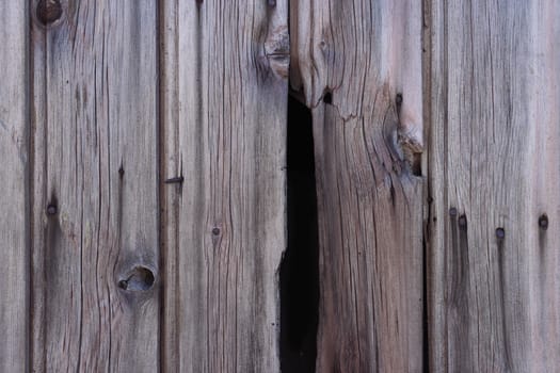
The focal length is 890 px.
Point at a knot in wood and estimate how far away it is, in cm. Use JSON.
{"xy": [278, 51], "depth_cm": 82.4}
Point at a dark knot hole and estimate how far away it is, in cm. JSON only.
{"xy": [138, 279], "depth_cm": 81.5}
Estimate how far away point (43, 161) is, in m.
0.81
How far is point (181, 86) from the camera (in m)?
0.82
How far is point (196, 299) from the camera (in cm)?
81.4
